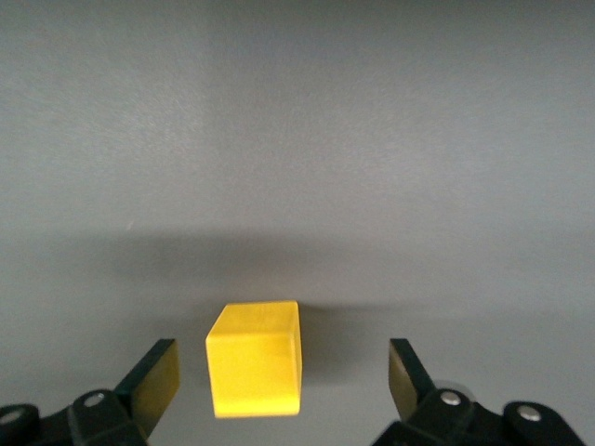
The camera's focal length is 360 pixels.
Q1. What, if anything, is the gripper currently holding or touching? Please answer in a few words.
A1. Nothing at present.

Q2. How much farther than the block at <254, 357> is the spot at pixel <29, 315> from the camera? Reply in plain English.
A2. About 55 mm further away.

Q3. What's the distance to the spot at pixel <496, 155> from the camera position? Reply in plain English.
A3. About 226 mm from the camera.

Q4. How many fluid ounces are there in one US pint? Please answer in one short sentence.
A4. There are 16 US fluid ounces in one US pint.

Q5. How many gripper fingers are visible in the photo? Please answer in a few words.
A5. Two gripper fingers.

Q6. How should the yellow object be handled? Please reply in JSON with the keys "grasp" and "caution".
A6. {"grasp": "Grip it evenly on two opposite flat sides.", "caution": "Align the fingers with the sides before closing so that it does not twist."}

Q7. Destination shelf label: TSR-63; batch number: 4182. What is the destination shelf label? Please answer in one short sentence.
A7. The destination shelf label is TSR-63.

